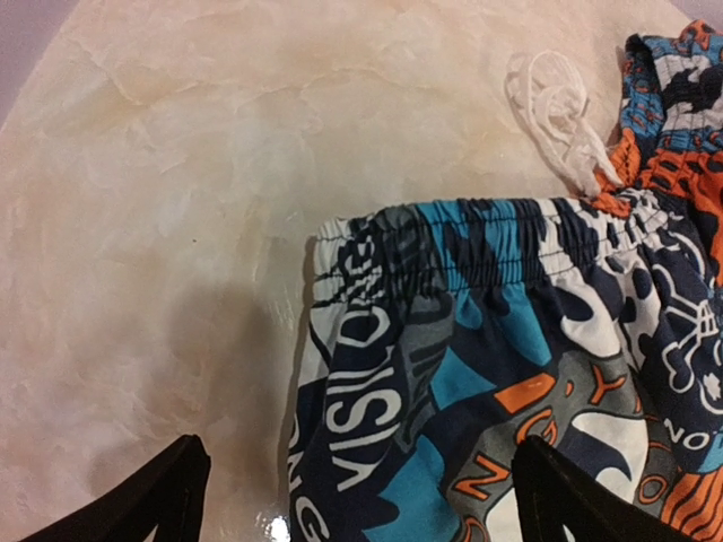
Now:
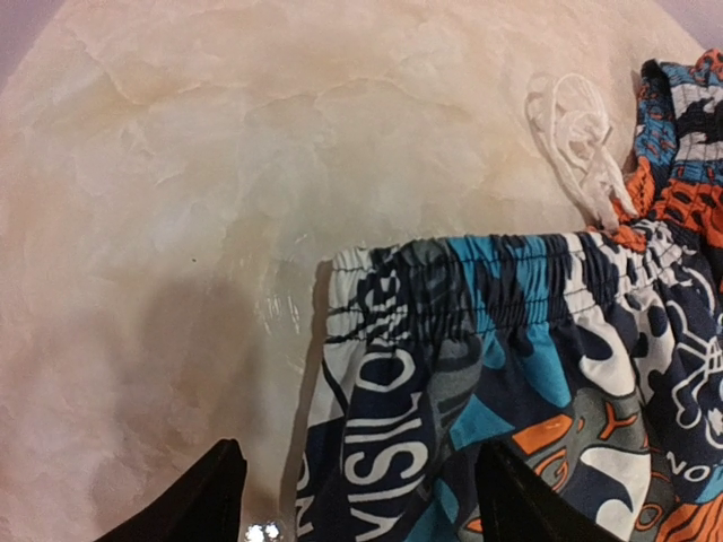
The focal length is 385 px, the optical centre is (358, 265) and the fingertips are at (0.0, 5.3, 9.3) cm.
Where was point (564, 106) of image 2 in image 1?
[543, 82]
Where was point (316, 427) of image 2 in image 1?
[305, 386]
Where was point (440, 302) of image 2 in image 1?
[410, 261]
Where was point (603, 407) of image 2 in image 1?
[591, 370]
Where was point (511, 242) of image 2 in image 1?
[478, 205]
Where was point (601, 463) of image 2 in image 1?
[594, 429]
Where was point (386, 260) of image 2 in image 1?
[363, 227]
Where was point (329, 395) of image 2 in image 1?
[316, 356]
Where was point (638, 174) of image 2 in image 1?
[622, 145]
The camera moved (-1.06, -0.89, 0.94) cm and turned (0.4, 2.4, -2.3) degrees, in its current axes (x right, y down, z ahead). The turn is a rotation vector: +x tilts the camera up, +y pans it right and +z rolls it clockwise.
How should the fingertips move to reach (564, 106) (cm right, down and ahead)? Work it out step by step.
Match in image 1: (543, 82)
Lens distortion: too large to triangulate
Depth by eye ≈ 16.4 cm
Right of the camera ≈ 10.4 cm
Down from the camera ≈ -8.0 cm
From the fingertips = (right, down, depth) - fingertips = (10.4, -8.0, 16.4) - (0.0, 5.3, 9.3) = (10.4, -13.3, 7.1) cm
Between the fingers? no
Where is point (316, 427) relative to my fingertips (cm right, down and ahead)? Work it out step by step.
Match in image 1: (305, 386)
Lens distortion: too large to triangulate
Depth by eye ≈ 10.3 cm
Right of the camera ≈ -1.2 cm
Down from the camera ≈ 4.6 cm
From the fingertips = (right, down, depth) - fingertips = (-1.2, 4.6, 10.3) - (0.0, 5.3, 9.3) = (-1.2, -0.7, 1.0) cm
Between the fingers? maybe
